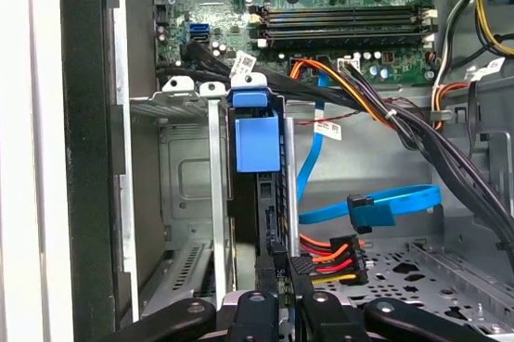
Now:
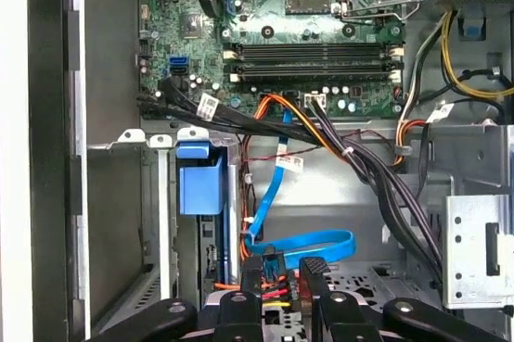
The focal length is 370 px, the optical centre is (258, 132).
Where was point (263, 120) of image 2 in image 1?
[302, 83]
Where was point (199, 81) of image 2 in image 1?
[222, 48]
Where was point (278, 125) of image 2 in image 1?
[317, 88]
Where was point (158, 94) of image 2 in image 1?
[178, 63]
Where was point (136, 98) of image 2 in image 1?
[156, 67]
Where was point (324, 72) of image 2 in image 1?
[356, 36]
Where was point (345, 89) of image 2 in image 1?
[377, 54]
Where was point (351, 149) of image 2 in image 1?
[394, 112]
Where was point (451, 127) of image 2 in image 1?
[508, 79]
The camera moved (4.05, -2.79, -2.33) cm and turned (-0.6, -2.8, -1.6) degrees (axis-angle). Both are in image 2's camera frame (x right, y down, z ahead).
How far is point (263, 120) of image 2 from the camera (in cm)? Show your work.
Same point in image 1: (302, 83)
Lens distortion: small
Without the rotation = (302, 83) rotated by (0.6, 2.8, 1.6) degrees = (322, 80)
Shift in x = 322 − 263 = 59 px
Pixels from centre = 322 − 258 = 64 px
Depth = (focal length × move right − pixels from centre × move ahead) ÷ shift = (370 × 4.05 − 64 × (-2.33)) ÷ 59 = (1498.5 − (-149.12)) ÷ 59 = 1647.62 ÷ 59 = 27.9 cm
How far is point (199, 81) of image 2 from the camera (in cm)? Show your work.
Same point in image 1: (222, 48)
Lens distortion: small
Without the rotation = (222, 48) rotated by (0.6, 2.8, 1.6) degrees = (243, 43)
Shift in x = 243 − 199 = 44 px
Pixels from centre = 243 − 258 = -15 px
Depth = (focal length × move right − pixels from centre × move ahead) ÷ shift = (370 × 4.05 − (-15) × (-2.33)) ÷ 44 = (1498.5 − 34.95) ÷ 44 = 1463.55 ÷ 44 = 33.3 cm
